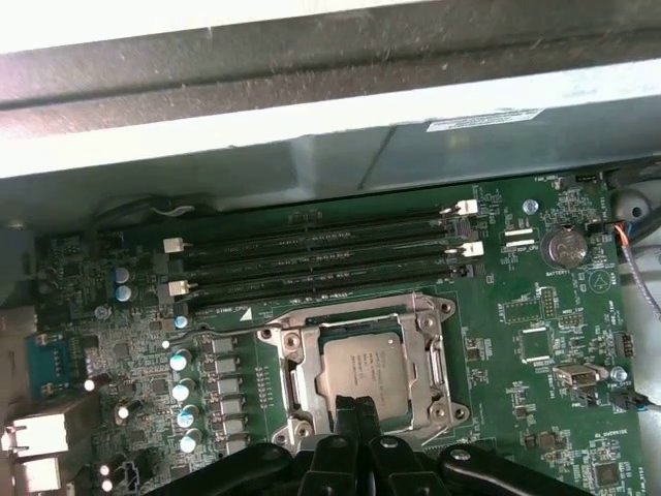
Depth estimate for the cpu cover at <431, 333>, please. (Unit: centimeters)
20.8
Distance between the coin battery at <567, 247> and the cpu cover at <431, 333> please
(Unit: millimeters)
84
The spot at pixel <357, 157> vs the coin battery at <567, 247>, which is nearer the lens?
spot at pixel <357, 157>
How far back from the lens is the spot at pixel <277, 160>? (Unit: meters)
0.144
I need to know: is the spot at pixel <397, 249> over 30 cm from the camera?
nope
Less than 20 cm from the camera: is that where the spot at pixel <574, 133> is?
yep
